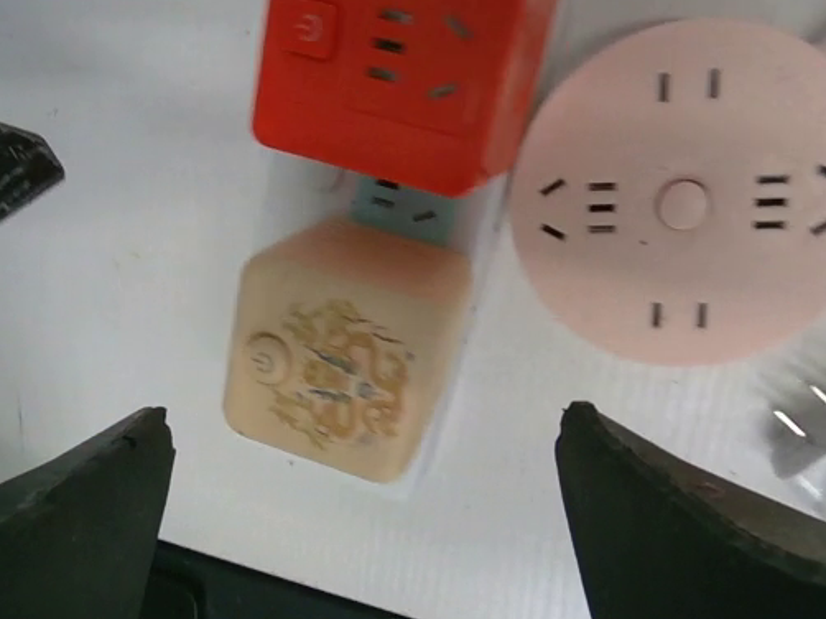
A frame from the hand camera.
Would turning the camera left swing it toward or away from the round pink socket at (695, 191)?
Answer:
Away from
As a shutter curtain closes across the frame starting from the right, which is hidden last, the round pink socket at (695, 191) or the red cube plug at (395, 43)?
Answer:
The red cube plug
